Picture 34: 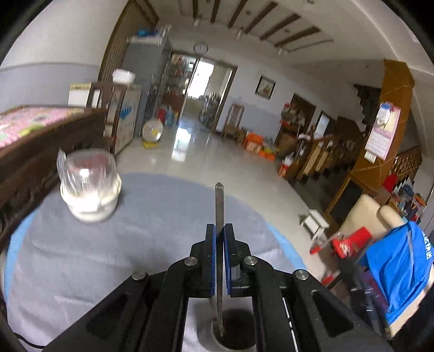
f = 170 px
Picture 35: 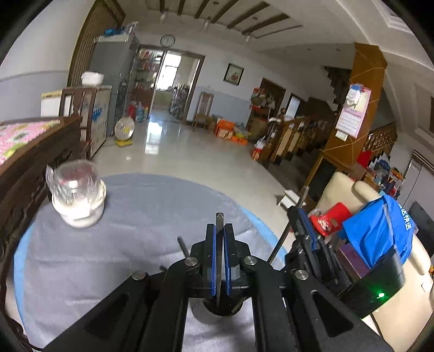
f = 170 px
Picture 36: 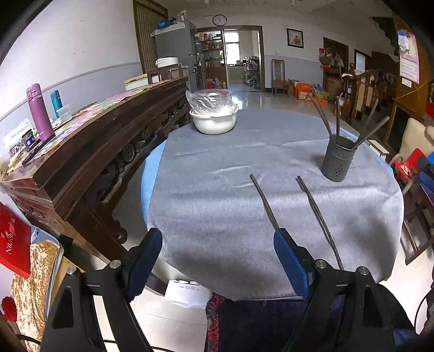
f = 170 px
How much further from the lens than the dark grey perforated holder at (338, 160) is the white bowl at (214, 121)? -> Roughly 23 centimetres.
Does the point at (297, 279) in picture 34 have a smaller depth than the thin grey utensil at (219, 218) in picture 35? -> Yes.
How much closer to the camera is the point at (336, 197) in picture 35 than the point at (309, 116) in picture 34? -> 277 centimetres.
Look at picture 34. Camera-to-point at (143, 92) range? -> Roughly 211 centimetres.
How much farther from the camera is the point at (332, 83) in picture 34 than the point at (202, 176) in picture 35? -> 111 centimetres.
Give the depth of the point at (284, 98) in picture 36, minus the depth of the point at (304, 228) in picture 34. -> 160 centimetres.
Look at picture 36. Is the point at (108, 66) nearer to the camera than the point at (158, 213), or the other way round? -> The point at (158, 213).
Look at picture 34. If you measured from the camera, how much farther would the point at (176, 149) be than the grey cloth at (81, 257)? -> Roughly 237 centimetres.
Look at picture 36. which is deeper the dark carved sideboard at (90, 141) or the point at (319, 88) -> The point at (319, 88).
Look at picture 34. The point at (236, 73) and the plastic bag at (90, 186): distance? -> Roughly 444 centimetres.
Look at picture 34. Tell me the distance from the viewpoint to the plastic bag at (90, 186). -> Roughly 29 centimetres.
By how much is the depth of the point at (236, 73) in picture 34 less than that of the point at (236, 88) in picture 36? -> 58 centimetres.
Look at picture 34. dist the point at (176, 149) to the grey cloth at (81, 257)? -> Roughly 251 centimetres.
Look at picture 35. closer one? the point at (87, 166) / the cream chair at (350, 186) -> The point at (87, 166).
